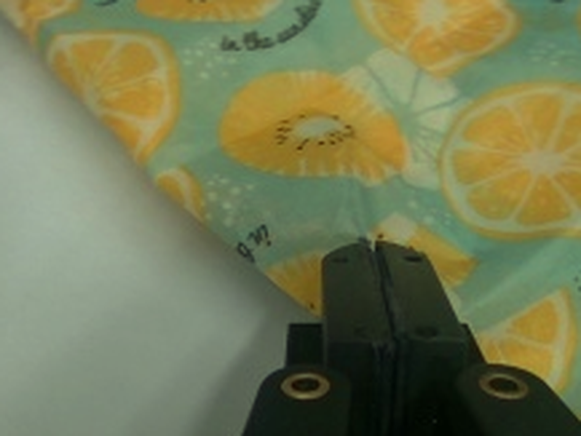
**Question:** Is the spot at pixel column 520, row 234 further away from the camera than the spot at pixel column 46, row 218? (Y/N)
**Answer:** N

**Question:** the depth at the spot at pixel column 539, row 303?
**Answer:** 10.0 centimeters

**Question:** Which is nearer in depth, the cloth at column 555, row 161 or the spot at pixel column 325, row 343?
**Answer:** The spot at pixel column 325, row 343

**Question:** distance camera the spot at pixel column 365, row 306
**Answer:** 8.6 centimeters

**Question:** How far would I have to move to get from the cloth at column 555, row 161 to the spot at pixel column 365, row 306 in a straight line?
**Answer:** 7.3 centimeters

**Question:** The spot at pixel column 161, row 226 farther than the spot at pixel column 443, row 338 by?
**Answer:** 6.6 centimeters

